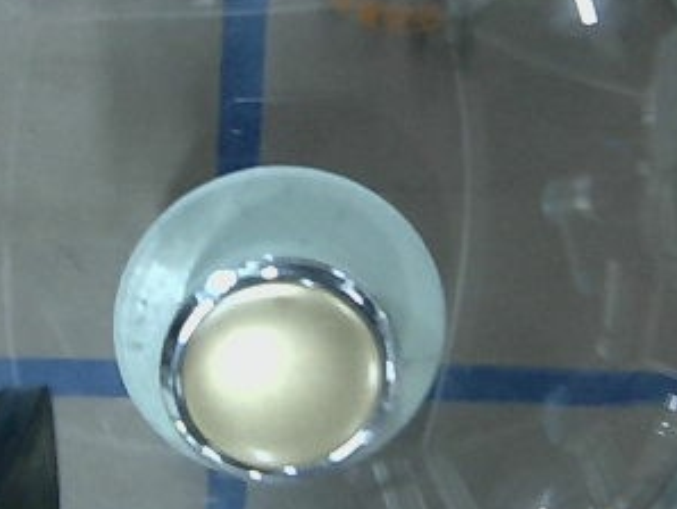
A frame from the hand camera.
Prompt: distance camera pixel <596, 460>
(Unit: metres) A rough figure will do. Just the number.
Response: 0.27

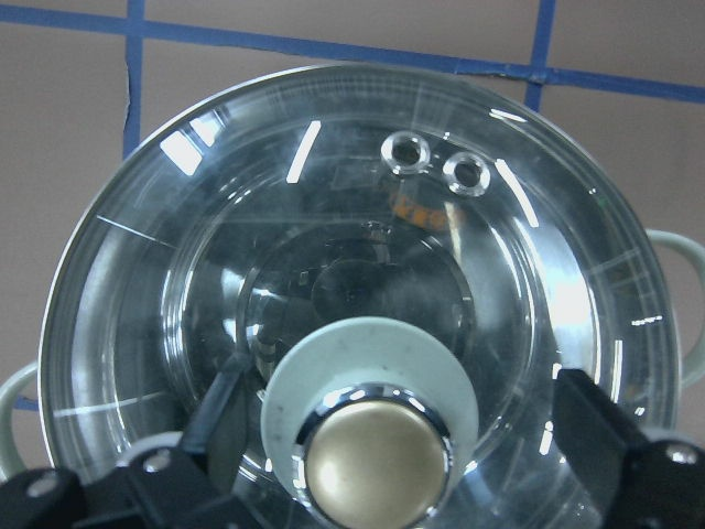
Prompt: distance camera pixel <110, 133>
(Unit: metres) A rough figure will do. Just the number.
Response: 0.31

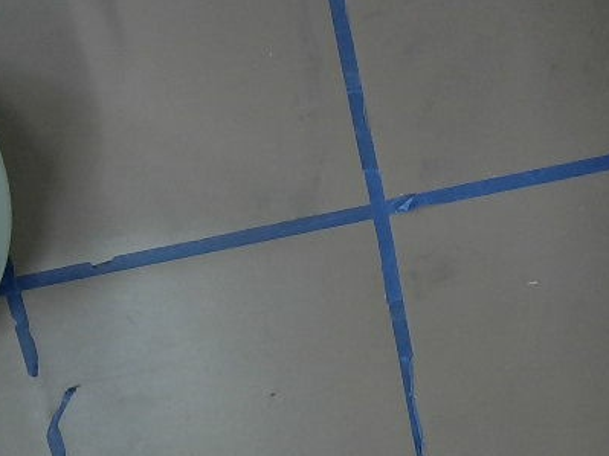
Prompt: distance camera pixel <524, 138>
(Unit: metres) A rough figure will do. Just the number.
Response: 0.45

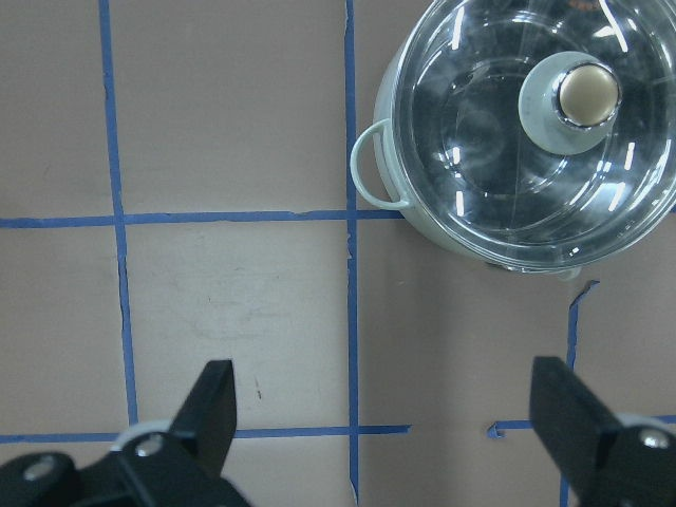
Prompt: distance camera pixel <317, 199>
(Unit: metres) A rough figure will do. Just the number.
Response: 0.51

